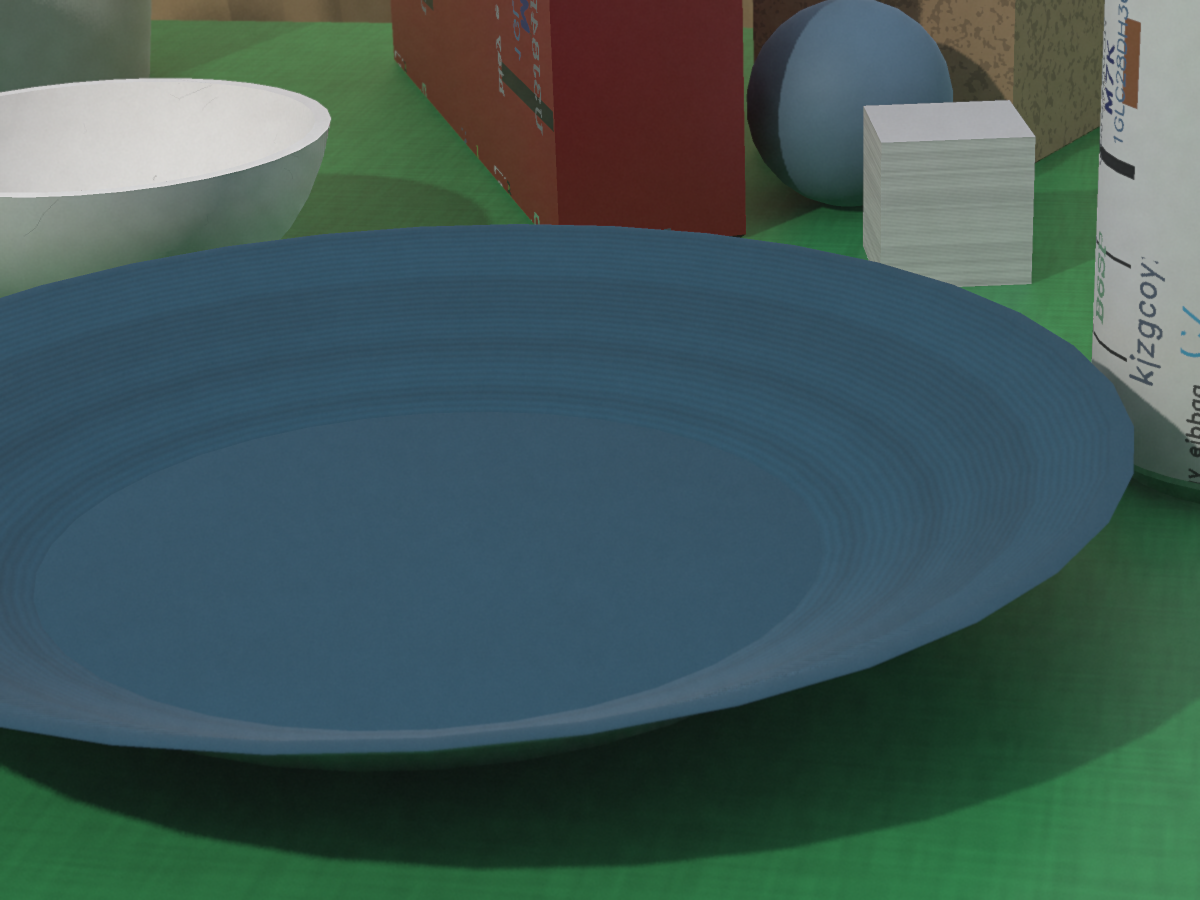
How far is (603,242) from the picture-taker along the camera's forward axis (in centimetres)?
44.7

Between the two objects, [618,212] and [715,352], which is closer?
[715,352]

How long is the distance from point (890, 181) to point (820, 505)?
0.12m

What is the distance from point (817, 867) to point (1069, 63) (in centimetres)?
32.0

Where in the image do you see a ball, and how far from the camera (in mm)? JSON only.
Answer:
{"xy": [833, 91], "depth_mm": 515}

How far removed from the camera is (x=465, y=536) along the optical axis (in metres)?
0.37

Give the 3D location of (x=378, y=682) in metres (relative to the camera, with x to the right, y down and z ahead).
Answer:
(-0.028, 0.030, 0.331)

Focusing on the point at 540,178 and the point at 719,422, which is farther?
the point at 540,178

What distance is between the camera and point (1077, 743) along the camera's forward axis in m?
0.32

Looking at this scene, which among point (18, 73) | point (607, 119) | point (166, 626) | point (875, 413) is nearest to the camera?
point (166, 626)

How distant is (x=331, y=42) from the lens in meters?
0.71

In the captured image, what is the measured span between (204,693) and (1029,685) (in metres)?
0.11

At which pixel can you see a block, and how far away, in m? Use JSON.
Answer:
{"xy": [950, 191], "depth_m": 0.481}

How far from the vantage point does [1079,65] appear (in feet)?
1.89

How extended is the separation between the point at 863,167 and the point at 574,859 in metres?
0.24

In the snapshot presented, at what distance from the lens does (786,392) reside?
409mm

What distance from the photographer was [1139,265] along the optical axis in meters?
0.38

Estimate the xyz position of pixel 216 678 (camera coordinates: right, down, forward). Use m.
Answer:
(-0.050, 0.030, 0.334)

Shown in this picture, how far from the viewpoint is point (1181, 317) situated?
37.4cm
